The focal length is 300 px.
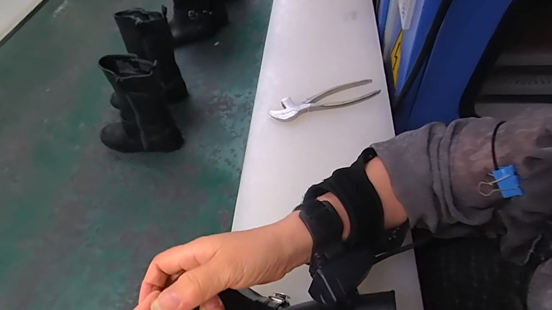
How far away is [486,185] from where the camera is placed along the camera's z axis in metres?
0.255

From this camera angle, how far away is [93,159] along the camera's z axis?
23.45 inches

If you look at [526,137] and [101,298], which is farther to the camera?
[101,298]

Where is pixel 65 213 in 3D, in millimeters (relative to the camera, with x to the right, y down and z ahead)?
(-370, 103, 524)

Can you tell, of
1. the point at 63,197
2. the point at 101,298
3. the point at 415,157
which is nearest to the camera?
the point at 415,157

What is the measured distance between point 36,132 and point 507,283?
952mm

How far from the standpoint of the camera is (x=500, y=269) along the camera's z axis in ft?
1.513

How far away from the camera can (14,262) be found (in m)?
0.487

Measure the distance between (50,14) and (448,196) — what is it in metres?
1.301

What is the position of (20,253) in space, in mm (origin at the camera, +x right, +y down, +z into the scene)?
(-422, 164, 493)

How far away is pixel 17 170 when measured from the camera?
1.982ft

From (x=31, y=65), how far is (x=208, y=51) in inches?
20.72

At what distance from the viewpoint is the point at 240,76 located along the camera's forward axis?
0.694m

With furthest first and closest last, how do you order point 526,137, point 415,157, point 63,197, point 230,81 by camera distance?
point 230,81
point 63,197
point 415,157
point 526,137

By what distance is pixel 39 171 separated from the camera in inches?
23.28

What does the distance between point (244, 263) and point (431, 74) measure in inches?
17.90

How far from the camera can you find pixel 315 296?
10.70 inches

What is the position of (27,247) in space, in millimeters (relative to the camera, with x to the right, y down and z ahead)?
(-414, 154, 496)

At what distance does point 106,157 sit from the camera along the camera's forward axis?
594 millimetres

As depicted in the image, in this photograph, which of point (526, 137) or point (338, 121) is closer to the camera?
point (526, 137)

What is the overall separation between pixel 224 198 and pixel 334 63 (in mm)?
348

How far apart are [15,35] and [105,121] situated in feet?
2.096

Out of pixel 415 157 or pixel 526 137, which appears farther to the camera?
pixel 415 157
